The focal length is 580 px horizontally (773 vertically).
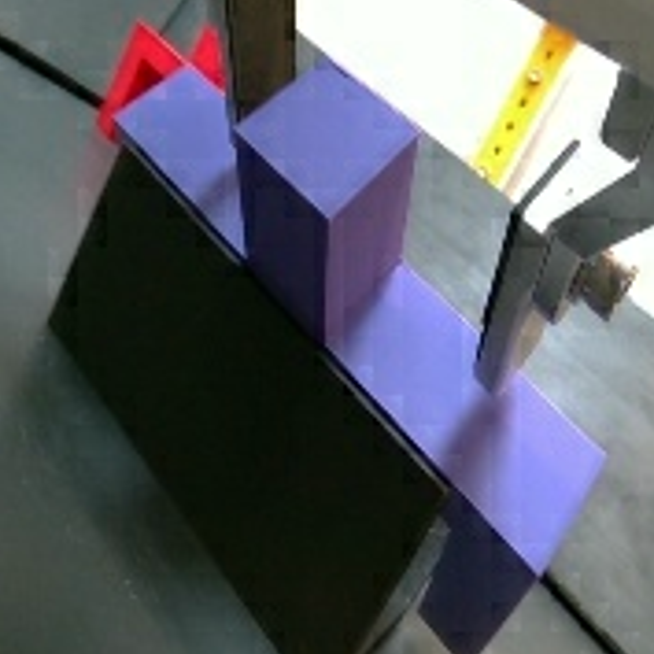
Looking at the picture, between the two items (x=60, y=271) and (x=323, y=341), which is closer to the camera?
(x=323, y=341)

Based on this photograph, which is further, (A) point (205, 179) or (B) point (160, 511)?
(A) point (205, 179)

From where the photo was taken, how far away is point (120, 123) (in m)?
0.18

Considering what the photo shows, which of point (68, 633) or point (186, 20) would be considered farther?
point (186, 20)

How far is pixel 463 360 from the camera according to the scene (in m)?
0.14

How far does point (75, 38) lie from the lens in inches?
18.14

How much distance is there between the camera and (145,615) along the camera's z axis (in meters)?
0.12

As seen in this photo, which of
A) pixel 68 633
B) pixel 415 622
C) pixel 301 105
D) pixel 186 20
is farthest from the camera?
pixel 186 20

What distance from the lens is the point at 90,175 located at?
1.084 feet

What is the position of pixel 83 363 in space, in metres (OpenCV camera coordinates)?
(-0.073, 0.008, 0.173)

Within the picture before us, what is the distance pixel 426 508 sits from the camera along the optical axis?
4.99 inches

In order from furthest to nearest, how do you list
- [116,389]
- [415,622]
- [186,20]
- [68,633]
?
[186,20] → [415,622] → [116,389] → [68,633]

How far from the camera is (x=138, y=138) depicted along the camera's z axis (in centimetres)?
17.8

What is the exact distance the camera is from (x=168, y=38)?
567 millimetres

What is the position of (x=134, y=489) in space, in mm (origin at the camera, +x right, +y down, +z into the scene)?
(-49, 31, 148)

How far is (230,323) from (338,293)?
0.03m

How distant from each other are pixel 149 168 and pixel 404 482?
0.10 metres

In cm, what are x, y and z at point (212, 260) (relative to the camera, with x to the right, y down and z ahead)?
(-3.1, -1.3, 15.6)

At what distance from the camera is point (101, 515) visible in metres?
0.13

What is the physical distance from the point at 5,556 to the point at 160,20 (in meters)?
0.52

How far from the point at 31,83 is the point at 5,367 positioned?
31.1 centimetres

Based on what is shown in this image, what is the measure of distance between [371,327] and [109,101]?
0.36m
